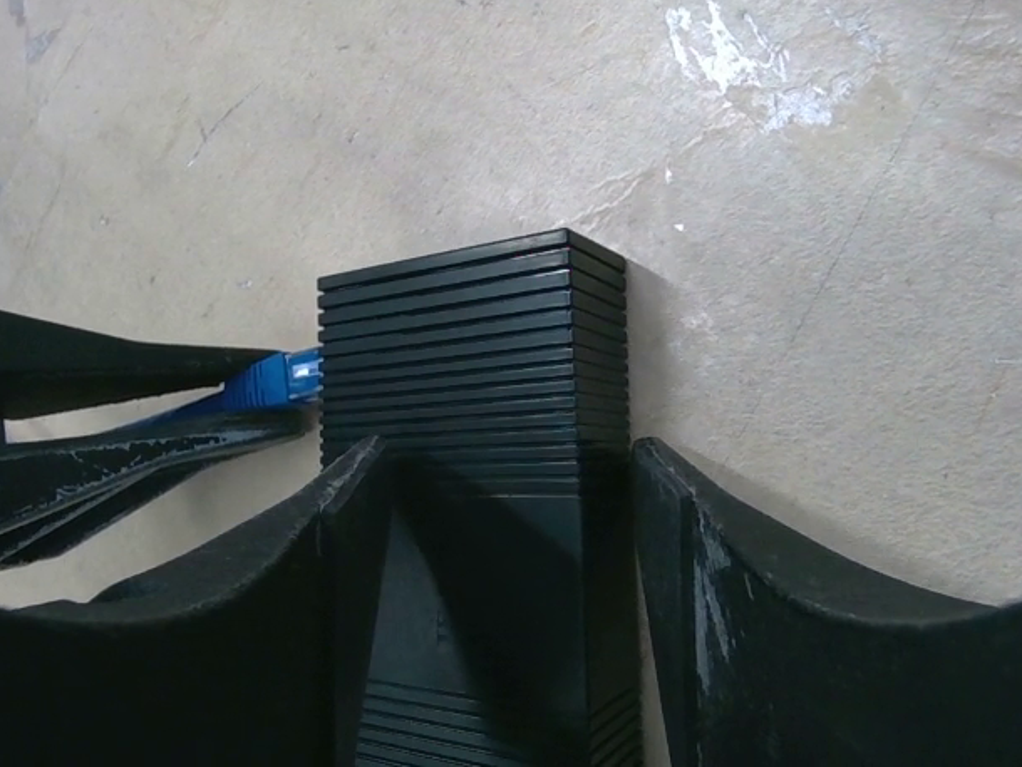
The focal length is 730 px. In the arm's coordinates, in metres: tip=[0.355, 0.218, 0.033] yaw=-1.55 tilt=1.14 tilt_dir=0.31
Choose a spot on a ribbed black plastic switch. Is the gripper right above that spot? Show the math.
Ribbed black plastic switch: pixel (473, 340)
Going straight down, the gripper lands at: (510, 503)
Offset right in the image ≈ -0.002 m
Offset up in the image ≈ 0.032 m
Image right, in the arm's axes = (cos(yaw), sin(yaw)) = (cos(-1.55), sin(-1.55)) = (0.021, -1.000)
Image up, in the arm's axes = (-sin(yaw), cos(yaw)) = (1.000, 0.021)
Move = offset right * image right + offset up * image up = -0.002 * (0.021, -1.000) + 0.032 * (1.000, 0.021) = (0.032, 0.003) m
Target = tip + move = (0.355, 0.218) + (0.032, 0.003) = (0.387, 0.221) m
Distance to move = sqrt(0.032^2 + 0.003^2) = 0.032 m
Lined up (within 0.02 m)? 0.032 >= 0.02, so no
